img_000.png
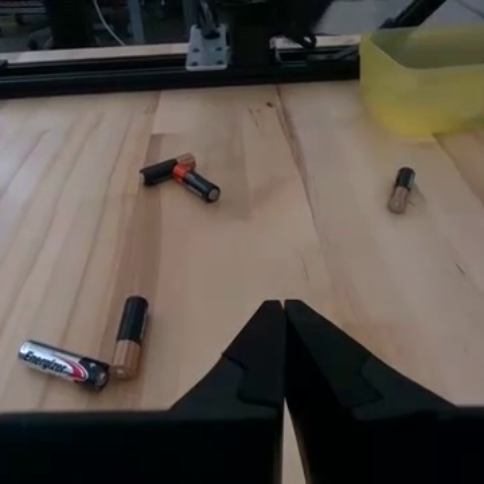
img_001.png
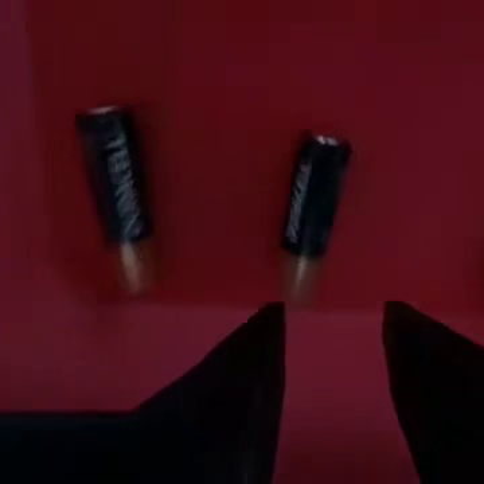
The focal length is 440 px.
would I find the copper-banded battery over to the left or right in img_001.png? Left
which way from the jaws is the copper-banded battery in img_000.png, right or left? Left
